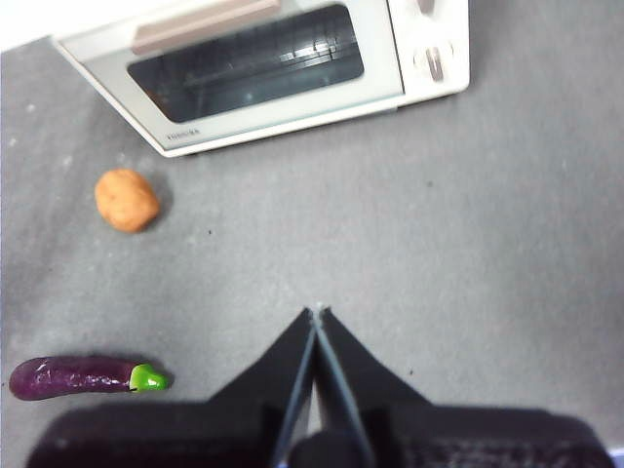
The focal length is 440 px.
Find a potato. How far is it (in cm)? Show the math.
Pixel: (127, 202)
Opposite edges: (102, 176), (147, 221)
Apparent size = sqrt((147 - 102)^2 + (221 - 176)^2) = 64 px
Physical size ≈ 7.3 cm
Depth = focal length * physical size / apparent size = 440 * 7.3 / 64 = 50.2 cm
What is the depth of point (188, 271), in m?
0.481
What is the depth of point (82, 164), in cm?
61.3
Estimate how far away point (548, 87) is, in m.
0.461
